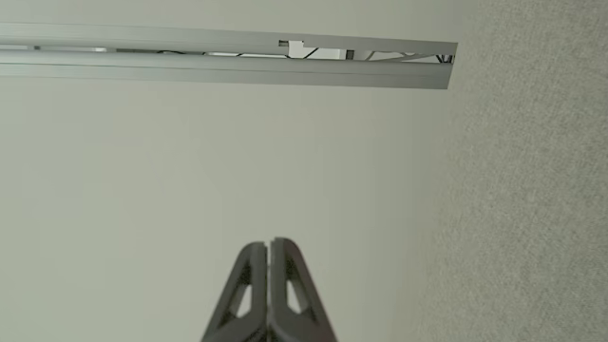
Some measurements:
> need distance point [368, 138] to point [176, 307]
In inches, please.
Approx. 19.8 inches.
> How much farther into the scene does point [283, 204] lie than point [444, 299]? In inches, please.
Approx. 17.7 inches.
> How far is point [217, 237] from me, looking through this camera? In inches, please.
Approx. 32.9 inches.
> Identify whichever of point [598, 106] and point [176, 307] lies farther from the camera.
Point [176, 307].
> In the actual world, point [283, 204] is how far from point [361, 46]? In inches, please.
Approx. 11.3 inches.
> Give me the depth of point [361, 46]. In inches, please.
Approx. 27.9 inches.
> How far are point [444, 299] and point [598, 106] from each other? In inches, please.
Approx. 7.8 inches.
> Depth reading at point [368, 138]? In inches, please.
Approx. 30.2 inches.
